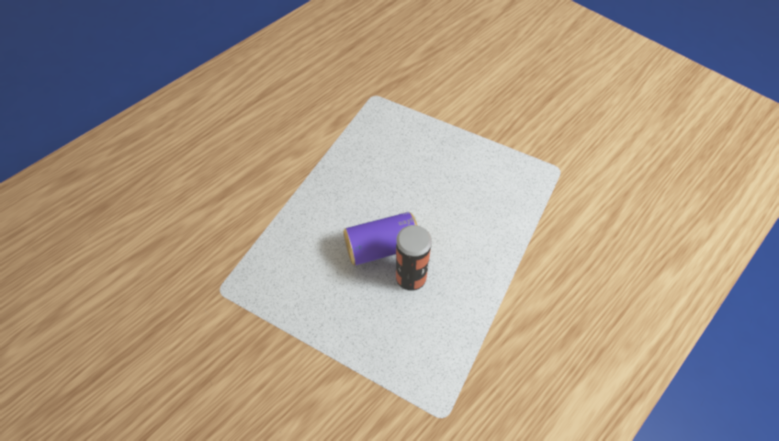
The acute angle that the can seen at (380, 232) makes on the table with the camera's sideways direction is 17 deg.
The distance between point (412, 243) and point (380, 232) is 10.3 cm.
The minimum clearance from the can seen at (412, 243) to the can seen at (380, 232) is 1.1 cm.
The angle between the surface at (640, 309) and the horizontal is 0 deg.
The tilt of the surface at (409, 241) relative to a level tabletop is 0 deg.
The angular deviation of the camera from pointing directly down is 32 deg.
